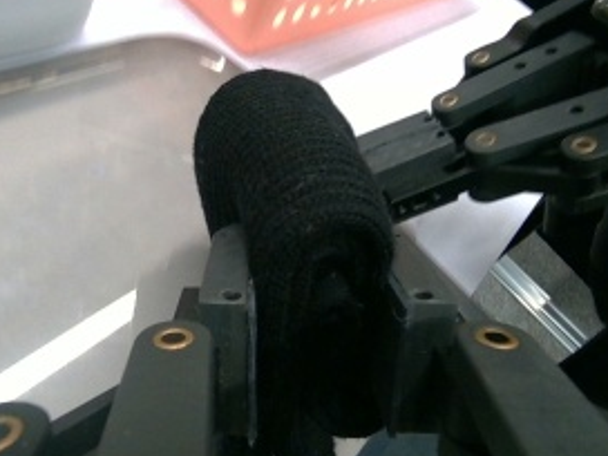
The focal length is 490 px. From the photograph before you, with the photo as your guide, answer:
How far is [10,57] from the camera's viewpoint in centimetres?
16.5

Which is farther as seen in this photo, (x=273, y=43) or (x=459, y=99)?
(x=273, y=43)

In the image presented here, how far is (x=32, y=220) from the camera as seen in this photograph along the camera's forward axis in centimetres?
13.9

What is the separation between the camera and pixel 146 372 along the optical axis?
0.192 ft

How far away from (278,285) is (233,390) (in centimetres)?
1.8

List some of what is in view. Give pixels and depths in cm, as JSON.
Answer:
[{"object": "sock", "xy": [291, 211], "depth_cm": 7.8}]

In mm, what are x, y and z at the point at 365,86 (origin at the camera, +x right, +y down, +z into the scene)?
(32, -77, 268)

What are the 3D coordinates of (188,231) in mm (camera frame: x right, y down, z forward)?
(-40, 1, 163)

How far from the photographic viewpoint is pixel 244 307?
7.0 centimetres

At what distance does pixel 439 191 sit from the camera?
0.460 feet

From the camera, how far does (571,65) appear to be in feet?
0.485

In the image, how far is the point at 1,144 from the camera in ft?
0.486

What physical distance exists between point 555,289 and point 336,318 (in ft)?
4.613

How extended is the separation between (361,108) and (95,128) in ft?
0.449

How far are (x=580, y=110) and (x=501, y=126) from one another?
20 mm

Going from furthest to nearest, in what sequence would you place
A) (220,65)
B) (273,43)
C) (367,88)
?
(367,88), (273,43), (220,65)

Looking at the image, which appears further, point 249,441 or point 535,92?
point 535,92

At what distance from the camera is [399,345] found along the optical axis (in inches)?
2.89
